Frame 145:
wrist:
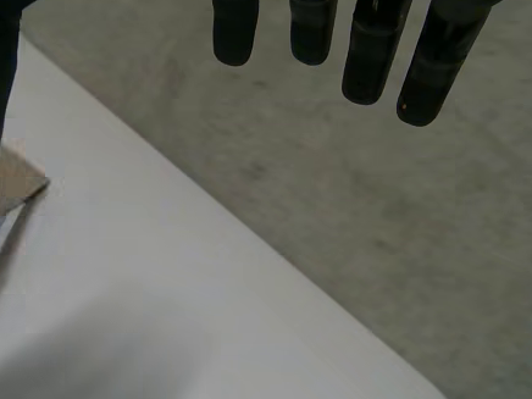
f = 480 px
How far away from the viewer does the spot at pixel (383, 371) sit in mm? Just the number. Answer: 624
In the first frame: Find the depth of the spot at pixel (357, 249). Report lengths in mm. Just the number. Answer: 698
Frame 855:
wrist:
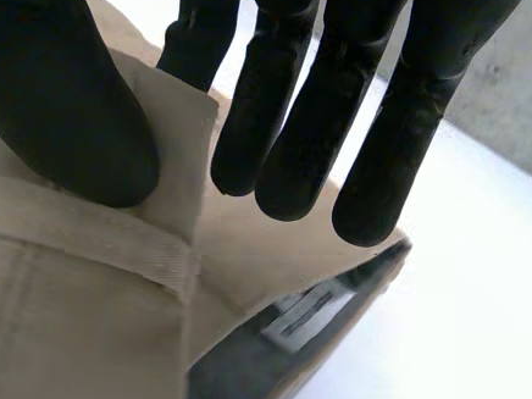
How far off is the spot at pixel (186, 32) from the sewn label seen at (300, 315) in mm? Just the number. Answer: 136
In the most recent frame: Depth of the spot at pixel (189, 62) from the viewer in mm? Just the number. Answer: 149
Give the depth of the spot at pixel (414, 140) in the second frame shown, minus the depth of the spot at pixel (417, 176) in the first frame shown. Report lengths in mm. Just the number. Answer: -546
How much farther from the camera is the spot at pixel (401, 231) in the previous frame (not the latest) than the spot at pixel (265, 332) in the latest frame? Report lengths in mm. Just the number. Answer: 473
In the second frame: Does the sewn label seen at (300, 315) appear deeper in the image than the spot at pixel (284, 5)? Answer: yes
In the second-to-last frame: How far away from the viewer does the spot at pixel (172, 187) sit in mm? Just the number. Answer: 641
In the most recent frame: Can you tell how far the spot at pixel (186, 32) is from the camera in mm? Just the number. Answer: 148
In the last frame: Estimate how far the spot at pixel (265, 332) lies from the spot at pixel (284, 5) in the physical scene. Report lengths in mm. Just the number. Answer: 133
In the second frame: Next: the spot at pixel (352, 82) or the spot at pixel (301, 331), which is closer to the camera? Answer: spot at pixel (352, 82)
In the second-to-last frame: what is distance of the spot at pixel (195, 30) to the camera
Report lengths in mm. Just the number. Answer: 681
